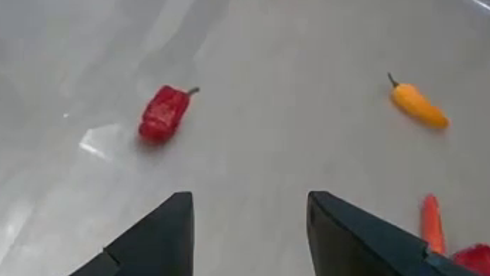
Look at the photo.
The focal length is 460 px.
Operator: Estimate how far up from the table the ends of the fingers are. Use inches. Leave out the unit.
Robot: 5.5
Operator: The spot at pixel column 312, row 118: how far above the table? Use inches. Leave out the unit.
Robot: 0.0
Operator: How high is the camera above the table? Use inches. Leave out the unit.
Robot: 9.2
